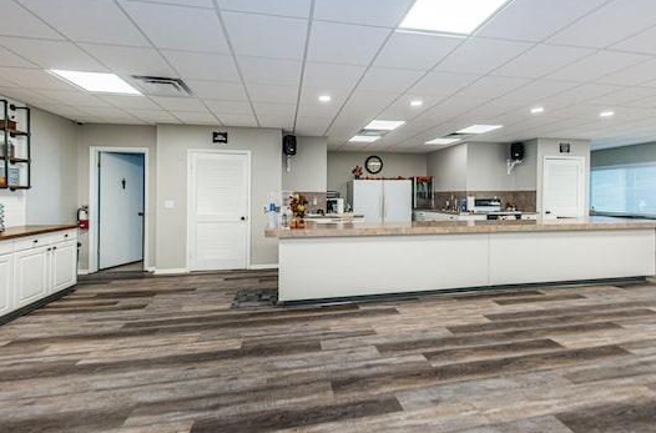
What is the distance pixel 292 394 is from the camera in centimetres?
218

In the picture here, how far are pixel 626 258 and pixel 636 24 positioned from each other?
12.2ft

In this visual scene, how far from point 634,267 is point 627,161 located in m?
4.73

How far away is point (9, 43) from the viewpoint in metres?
2.96

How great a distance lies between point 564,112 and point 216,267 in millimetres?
6043

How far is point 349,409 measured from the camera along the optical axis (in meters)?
2.01

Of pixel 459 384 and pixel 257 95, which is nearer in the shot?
pixel 459 384

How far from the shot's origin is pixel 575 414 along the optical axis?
192cm

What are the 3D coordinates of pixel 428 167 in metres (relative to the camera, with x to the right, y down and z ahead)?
(2.81, -1.35, 9.72)

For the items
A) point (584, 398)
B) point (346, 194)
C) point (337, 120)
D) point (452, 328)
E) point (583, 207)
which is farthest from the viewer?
point (346, 194)

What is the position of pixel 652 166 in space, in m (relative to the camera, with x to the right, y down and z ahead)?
(7.28, -1.11, 7.68)

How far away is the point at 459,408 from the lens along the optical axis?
2002 mm

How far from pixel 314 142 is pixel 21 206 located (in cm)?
465

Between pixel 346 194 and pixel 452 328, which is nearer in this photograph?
pixel 452 328

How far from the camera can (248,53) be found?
3.10 meters

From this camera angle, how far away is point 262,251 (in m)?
6.24

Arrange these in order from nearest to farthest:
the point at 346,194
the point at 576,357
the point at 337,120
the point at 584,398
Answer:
1. the point at 584,398
2. the point at 576,357
3. the point at 337,120
4. the point at 346,194

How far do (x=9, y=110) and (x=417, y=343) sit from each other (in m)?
5.54

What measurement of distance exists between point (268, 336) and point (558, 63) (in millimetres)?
3684

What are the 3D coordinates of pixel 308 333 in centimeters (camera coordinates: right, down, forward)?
(-17, 106, 317)

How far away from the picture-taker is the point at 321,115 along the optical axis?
17.4 ft

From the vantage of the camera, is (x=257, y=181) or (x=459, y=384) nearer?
(x=459, y=384)

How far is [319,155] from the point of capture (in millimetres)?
7093
